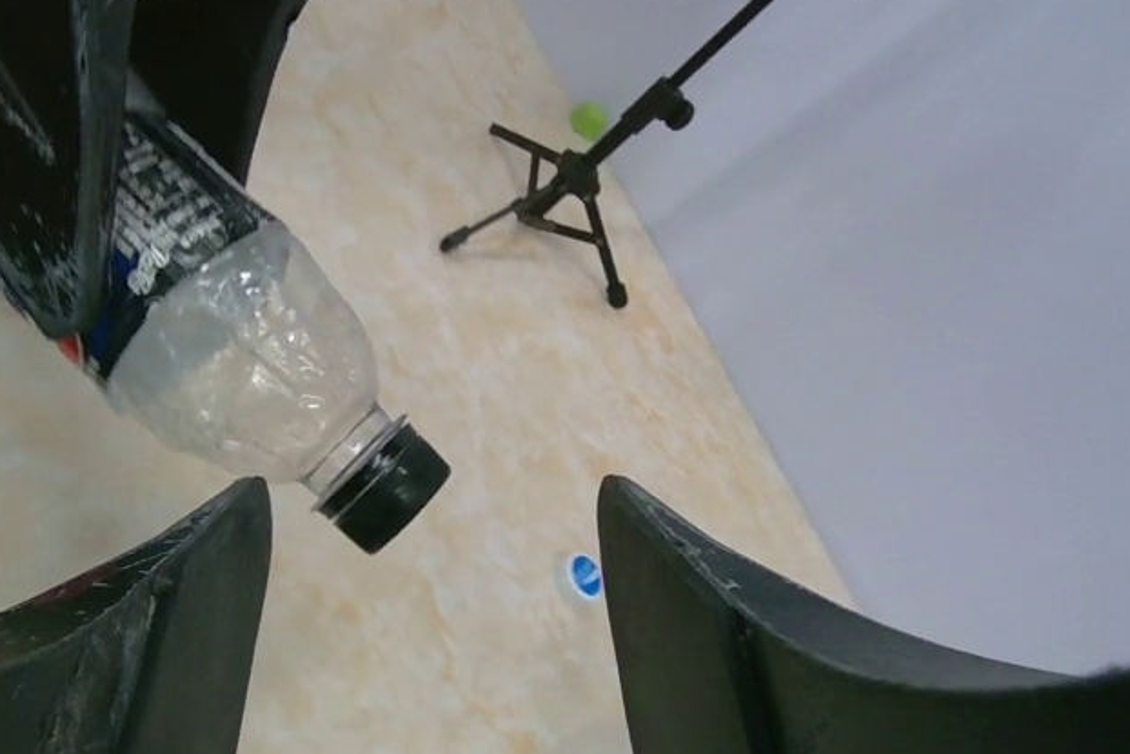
1. is the black cap at (384,493) narrow enough for a gripper opening of 0.04 metres? (yes/no)
yes
2. Assuming the bottle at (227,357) stays put, should the black cap at (384,493) be carried down or up in the picture to reach it?
up
3. which direction does the black cap at (384,493) have to move sideways to be centered in the pic?
right
